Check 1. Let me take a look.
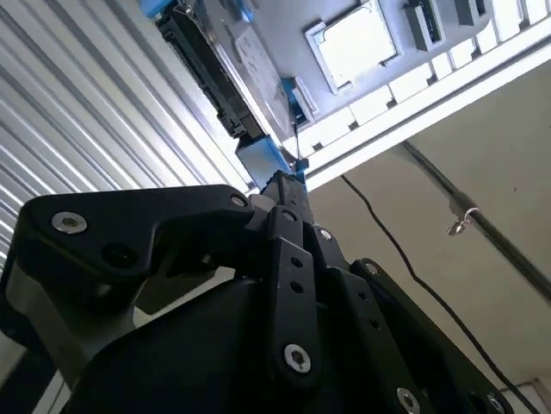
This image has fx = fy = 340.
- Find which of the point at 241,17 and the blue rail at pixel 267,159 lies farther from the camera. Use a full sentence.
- Measured from the camera, the farther of the point at 241,17 and the blue rail at pixel 267,159 is the point at 241,17.
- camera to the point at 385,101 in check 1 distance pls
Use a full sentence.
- The distance between the lens and the point at 385,101 in check 1 is 0.314 meters.
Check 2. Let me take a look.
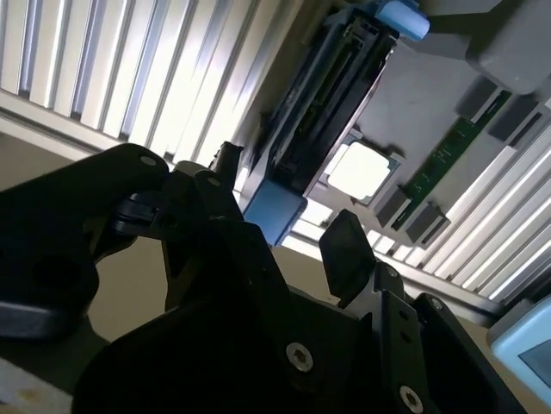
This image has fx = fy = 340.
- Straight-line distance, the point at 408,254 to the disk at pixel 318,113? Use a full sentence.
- The straight-line distance between the point at 408,254 and the disk at pixel 318,113 is 0.269 meters.
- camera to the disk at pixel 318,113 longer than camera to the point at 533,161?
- no
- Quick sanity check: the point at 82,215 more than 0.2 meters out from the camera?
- no
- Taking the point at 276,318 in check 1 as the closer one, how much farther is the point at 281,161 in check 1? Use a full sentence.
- The depth of the point at 281,161 in check 1 minus the depth of the point at 276,318 in check 1 comes out to 0.099 meters.
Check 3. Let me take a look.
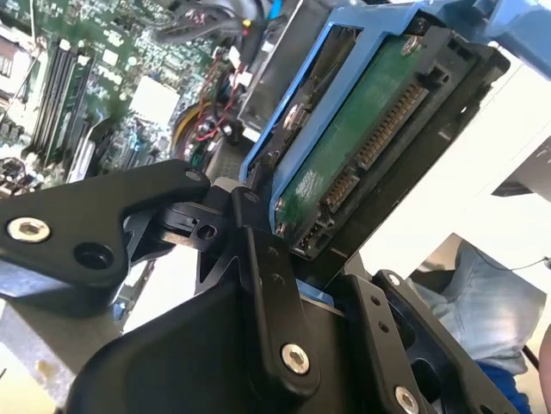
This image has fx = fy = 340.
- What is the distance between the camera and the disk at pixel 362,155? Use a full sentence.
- The camera sees the disk at pixel 362,155 at a depth of 0.095 meters.
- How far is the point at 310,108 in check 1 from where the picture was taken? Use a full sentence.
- The z-distance from the camera to the point at 310,108 in check 1 is 0.303 meters.
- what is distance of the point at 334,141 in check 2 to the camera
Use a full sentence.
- The camera depth at the point at 334,141 in check 2 is 0.131 meters.
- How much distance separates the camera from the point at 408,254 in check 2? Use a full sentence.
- By my estimate, the point at 408,254 in check 2 is 0.351 meters from the camera.
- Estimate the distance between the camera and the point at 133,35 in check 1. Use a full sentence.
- The point at 133,35 in check 1 appears at a camera distance of 0.281 meters.
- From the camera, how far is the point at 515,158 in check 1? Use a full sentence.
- Along the camera's viewing axis, the point at 515,158 in check 1 is 1.215 meters out.
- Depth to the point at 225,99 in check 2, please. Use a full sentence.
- The point at 225,99 in check 2 is at a depth of 0.272 meters.
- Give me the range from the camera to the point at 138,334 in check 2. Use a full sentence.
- The estimated depth of the point at 138,334 in check 2 from the camera is 0.065 meters.
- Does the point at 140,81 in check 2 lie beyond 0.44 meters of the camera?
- no
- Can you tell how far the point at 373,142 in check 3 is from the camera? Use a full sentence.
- The distance from the camera to the point at 373,142 in check 3 is 0.093 meters.
